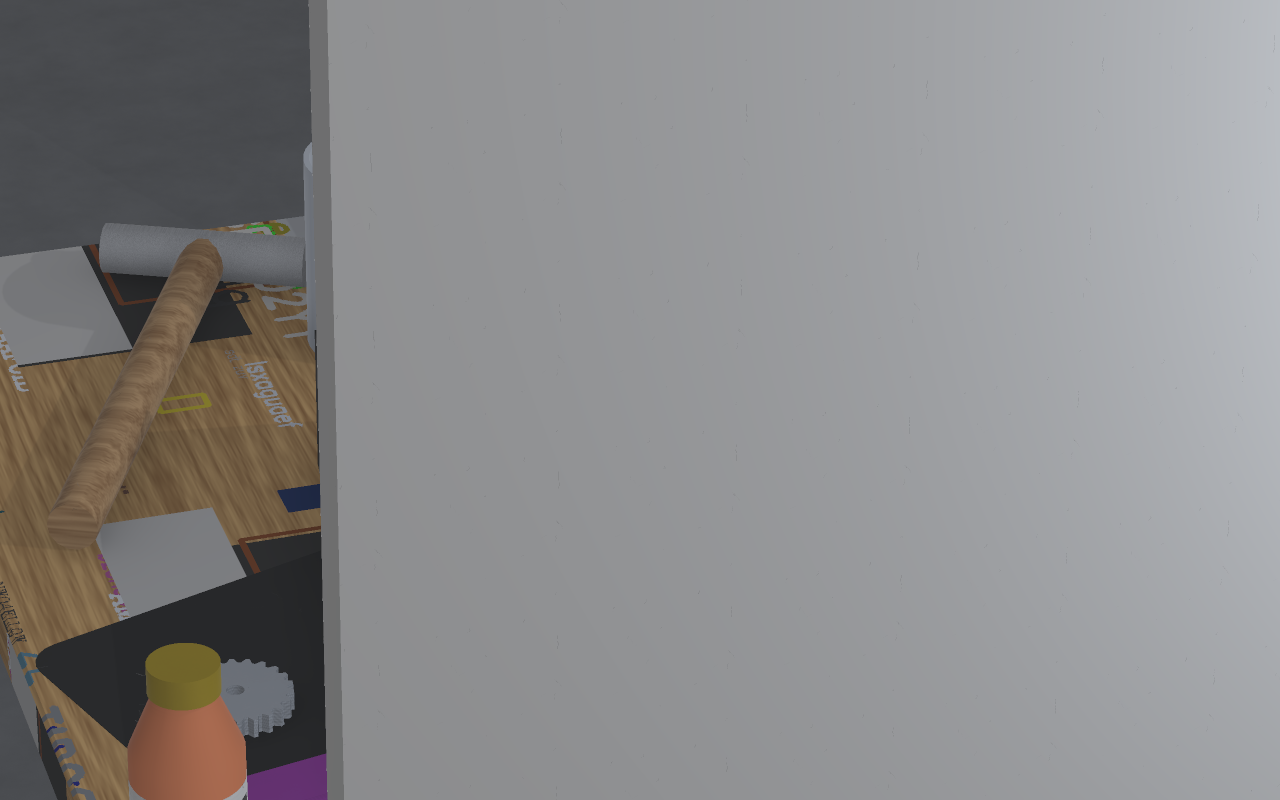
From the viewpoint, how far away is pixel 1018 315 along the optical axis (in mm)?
1285

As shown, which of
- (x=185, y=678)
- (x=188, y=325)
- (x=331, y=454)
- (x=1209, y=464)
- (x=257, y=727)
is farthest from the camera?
(x=188, y=325)

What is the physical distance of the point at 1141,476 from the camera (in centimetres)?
132.8

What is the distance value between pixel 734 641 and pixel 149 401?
0.869m

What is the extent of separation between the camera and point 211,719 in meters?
1.707

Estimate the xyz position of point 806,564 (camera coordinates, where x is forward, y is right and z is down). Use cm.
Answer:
(130.2, 5.1, 5.0)

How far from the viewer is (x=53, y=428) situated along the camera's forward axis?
2.143 meters

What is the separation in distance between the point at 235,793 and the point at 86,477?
364mm

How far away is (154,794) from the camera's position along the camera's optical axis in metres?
1.712

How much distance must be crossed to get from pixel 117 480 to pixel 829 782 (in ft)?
2.592

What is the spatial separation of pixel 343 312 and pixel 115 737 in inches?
28.61

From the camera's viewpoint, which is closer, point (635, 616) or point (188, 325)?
point (635, 616)

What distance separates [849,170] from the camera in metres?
1.241

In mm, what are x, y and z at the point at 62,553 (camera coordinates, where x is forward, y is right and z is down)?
(2036, -275, 73)

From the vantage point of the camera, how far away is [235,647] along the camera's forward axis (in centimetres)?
196.4

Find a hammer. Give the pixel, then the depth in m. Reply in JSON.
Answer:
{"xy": [159, 348], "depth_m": 2.167}

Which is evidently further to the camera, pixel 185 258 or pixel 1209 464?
pixel 185 258

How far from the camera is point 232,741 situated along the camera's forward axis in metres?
1.716
